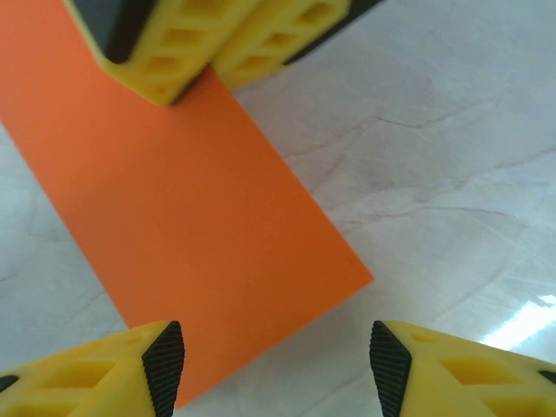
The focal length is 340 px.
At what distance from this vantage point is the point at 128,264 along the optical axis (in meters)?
0.117

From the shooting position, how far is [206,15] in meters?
0.068

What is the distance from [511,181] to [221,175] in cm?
10.1

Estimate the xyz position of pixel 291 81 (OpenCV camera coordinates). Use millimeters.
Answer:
(7, -52, 137)

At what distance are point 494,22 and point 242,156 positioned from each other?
0.361ft

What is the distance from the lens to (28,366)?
6.6cm

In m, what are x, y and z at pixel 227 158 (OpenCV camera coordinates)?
(-0.014, -0.016, 0.105)

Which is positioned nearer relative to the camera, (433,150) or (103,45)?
(103,45)

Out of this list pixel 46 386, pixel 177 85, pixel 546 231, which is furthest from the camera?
pixel 546 231

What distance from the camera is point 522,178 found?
118mm

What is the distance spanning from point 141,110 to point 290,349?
0.320 feet

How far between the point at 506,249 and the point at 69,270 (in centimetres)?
16.7

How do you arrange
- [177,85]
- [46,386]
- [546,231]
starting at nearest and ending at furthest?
[46,386] → [177,85] → [546,231]

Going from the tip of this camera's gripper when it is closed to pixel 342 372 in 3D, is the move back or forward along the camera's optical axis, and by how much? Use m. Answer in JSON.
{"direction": "forward", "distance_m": 0.026}

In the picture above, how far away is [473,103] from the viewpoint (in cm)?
12.4

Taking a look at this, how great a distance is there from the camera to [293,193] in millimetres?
102

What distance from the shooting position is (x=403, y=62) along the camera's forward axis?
13.1 cm

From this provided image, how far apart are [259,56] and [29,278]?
0.132 metres

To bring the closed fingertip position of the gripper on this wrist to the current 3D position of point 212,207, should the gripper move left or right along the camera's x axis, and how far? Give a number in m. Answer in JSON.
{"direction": "left", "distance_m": 0.020}

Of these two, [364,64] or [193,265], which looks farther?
[364,64]

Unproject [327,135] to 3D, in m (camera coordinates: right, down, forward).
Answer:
(0.021, -0.028, 0.132)

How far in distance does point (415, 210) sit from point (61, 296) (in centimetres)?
14.5

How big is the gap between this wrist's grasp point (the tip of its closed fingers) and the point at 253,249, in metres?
0.027

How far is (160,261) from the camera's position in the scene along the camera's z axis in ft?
0.372

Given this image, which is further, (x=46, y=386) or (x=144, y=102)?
(x=144, y=102)

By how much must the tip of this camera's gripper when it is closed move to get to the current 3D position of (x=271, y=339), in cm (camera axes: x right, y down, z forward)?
(-0.1, 0.6, 1.6)

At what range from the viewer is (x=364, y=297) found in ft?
0.398
